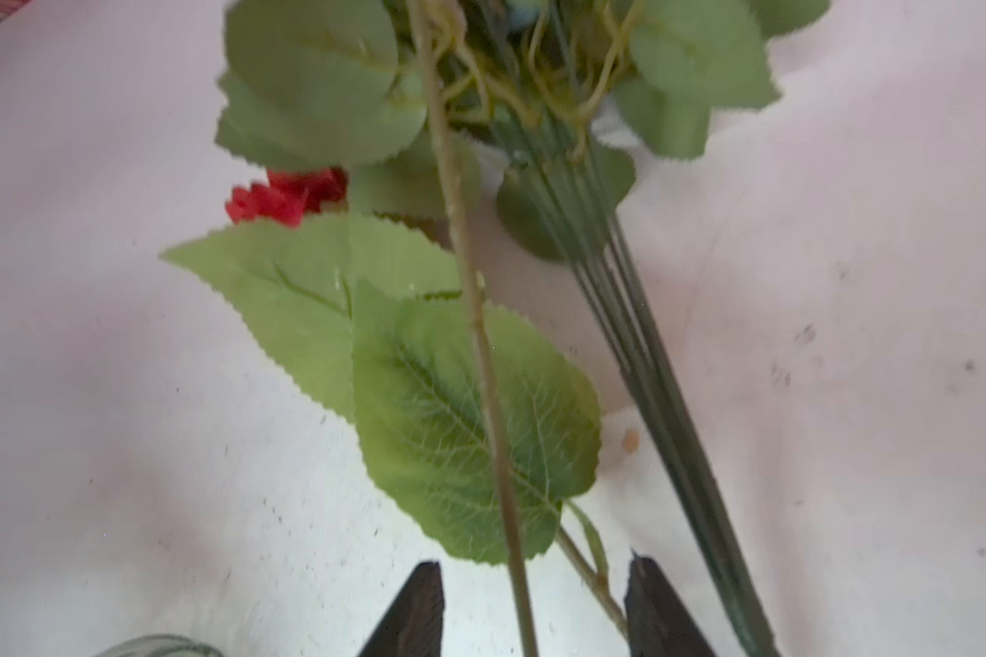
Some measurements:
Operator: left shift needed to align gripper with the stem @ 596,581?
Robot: no
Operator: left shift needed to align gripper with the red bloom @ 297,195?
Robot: yes
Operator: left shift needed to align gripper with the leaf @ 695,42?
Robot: no
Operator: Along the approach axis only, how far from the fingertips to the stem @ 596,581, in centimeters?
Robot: Still 4.5cm.
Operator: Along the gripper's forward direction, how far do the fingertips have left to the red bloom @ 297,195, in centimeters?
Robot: Roughly 8.0cm ahead of the tips.
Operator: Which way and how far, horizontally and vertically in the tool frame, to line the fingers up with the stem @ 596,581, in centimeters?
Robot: It's 2.2cm right and 6.1cm down.
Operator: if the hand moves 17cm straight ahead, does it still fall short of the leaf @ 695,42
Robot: no
